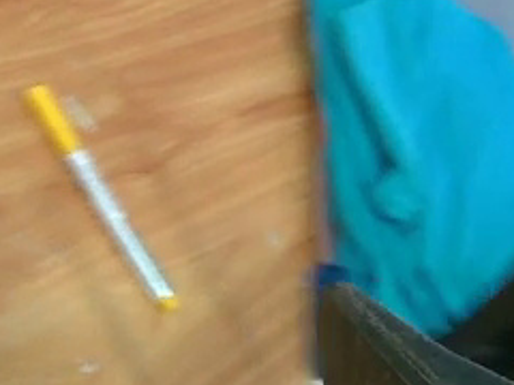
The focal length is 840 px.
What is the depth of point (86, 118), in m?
0.48
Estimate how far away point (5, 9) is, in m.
0.48
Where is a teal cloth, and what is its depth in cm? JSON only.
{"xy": [437, 174], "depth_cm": 58.0}
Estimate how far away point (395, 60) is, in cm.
59.0
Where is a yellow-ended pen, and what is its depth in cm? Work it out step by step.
Pixel: (41, 103)
Opposite edges: (34, 88), (168, 309)
Apparent size = sqrt((168 - 34)^2 + (309 - 88)^2) = 258 px
Physical size: about 14.0 cm
Depth = focal length * physical size / apparent size = 840 * 14.0 / 258 = 45.6 cm
